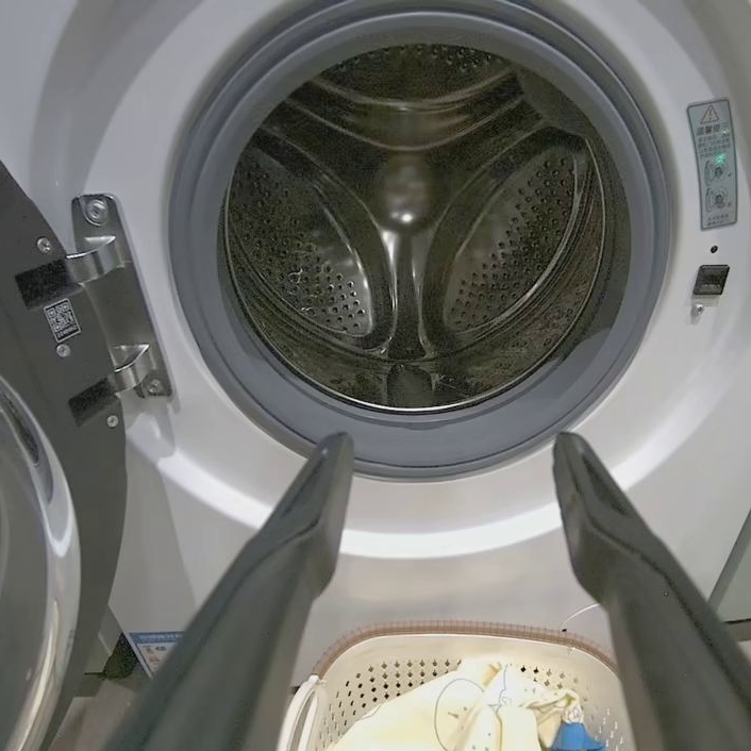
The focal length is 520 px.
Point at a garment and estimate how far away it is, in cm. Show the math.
Pixel: (478, 719)
Edges: (370, 711), (581, 711)
Size in pixels = 581 - 370 = 211 px
Actual size ≈ 19.3 cm
Depth = focal length · actual size / size in pixels = 520 · 19.3 / 211 = 47.6 cm
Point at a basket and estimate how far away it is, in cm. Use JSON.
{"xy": [387, 657], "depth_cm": 49.3}
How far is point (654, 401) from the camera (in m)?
0.41
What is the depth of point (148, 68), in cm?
26.7
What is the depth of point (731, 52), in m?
0.28
